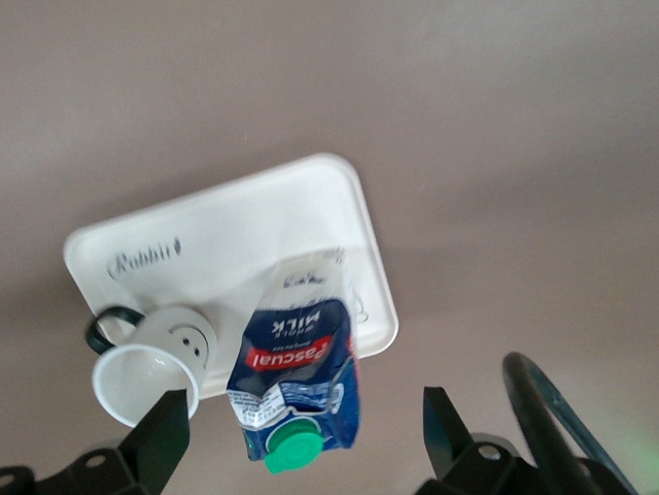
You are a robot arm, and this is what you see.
Q: Give a pixel on the tray, and its distance along the optical axis in centimeters. (Use "absent" if it's out of view.)
A: (226,238), 40 cm
Q: Can you see the carton? Reply YES or NO.
A: YES
Q: Can the camera see the cup right now? Reply YES or NO.
A: YES
Q: How much distance lies between the surface at (632,188) and the surface at (237,172), point to point? Answer in centimeters. Roughly is fine. Digits only.
A: 38
